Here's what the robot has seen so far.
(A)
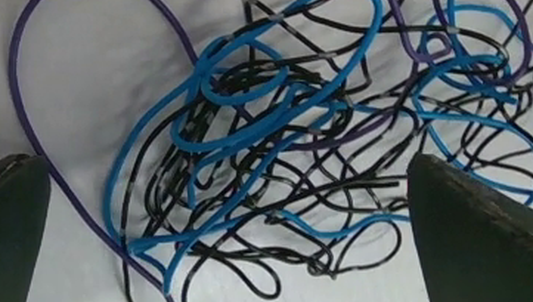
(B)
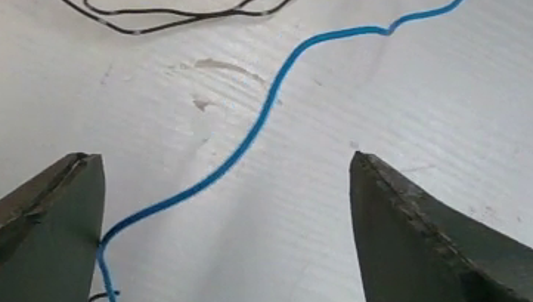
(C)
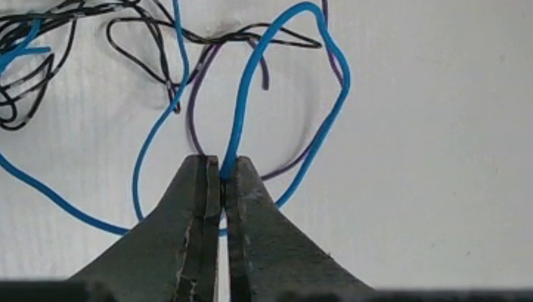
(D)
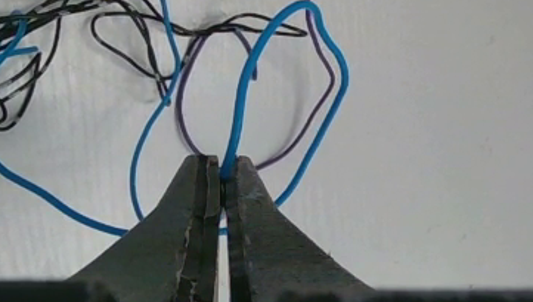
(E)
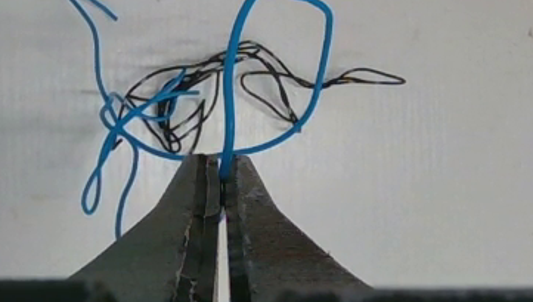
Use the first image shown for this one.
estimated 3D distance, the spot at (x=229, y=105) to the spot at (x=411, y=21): 65 millimetres
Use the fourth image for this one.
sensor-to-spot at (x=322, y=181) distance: 294 millimetres
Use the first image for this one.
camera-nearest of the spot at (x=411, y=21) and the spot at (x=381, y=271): The spot at (x=411, y=21)
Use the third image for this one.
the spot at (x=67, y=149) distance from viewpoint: 225 millimetres
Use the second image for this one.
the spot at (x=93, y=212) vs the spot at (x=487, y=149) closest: The spot at (x=93, y=212)
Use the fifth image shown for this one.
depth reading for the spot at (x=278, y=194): 327 millimetres
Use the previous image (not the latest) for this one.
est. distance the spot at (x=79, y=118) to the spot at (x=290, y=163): 97 millimetres
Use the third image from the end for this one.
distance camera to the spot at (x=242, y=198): 111 millimetres
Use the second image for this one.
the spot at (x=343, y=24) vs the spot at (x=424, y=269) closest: The spot at (x=424, y=269)
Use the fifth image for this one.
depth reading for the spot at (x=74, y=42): 285 millimetres
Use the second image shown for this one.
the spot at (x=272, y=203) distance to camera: 242 millimetres
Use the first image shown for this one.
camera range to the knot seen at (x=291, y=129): 183 millimetres
